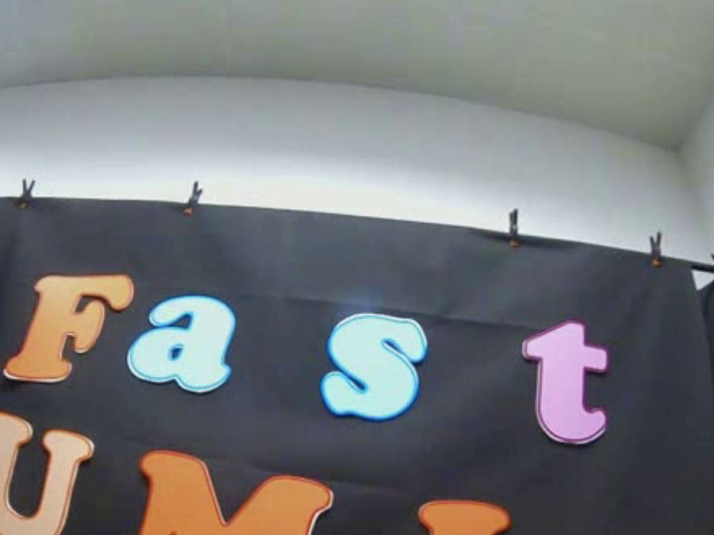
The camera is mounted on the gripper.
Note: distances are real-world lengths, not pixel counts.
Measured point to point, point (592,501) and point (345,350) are forty-four centimetres apart.
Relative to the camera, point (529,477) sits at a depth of sixty-five centimetres.
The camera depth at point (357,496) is sixty-three centimetres.
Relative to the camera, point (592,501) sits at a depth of sixty-three centimetres.
